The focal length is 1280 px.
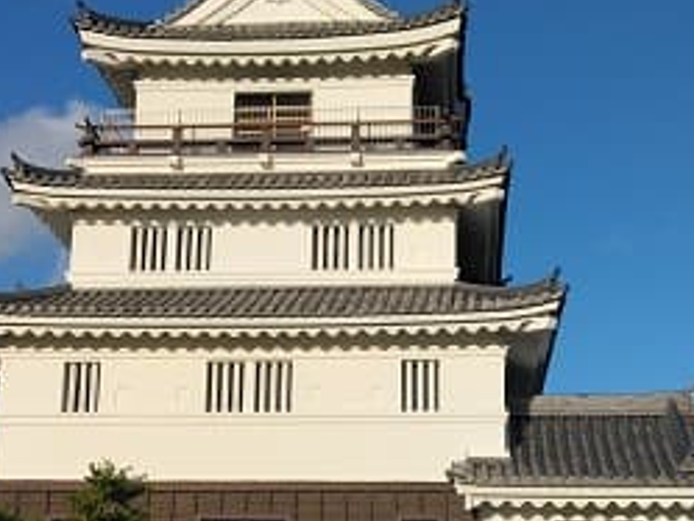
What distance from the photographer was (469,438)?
25.0 m

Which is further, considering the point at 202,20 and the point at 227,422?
the point at 202,20

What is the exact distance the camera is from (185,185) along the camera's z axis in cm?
2781

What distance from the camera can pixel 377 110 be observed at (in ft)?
97.1

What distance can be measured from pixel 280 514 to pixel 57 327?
5884mm

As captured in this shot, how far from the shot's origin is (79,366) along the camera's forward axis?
85.9ft

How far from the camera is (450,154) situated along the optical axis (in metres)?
28.2

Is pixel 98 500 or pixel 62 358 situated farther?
pixel 62 358

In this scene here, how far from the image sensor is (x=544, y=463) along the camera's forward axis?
24842 millimetres

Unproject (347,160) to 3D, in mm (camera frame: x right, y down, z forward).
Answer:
(2, -2211, 28594)

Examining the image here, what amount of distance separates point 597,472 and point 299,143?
1008cm

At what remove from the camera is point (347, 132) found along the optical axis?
29.3 m

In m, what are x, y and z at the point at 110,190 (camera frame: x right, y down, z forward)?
(-5.09, -1.49, 27.77)

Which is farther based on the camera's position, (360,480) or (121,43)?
(121,43)

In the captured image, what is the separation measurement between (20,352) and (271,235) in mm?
5886

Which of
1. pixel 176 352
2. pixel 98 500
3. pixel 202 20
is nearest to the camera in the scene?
pixel 98 500

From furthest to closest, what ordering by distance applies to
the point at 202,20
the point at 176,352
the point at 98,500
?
the point at 202,20
the point at 176,352
the point at 98,500

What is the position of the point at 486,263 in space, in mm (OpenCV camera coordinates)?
(3457, 75, 31742)

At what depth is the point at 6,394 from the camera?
85.6 feet

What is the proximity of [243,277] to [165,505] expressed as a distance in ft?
17.8

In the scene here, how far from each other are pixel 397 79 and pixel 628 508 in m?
11.3

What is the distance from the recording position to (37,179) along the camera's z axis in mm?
27916

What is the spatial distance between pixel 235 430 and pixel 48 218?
276 inches
